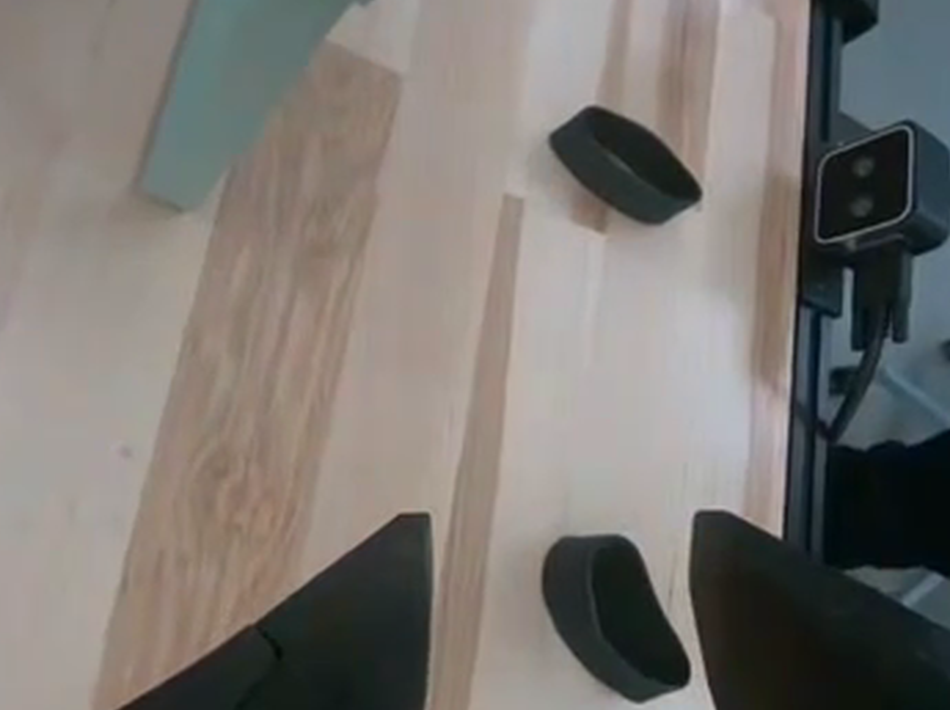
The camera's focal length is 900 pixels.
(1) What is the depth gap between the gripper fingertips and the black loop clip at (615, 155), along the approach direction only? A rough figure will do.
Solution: 24 centimetres.
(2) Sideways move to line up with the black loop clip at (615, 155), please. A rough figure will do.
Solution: 3 centimetres right.
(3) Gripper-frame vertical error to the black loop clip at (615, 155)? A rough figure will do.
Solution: 3 centimetres up.
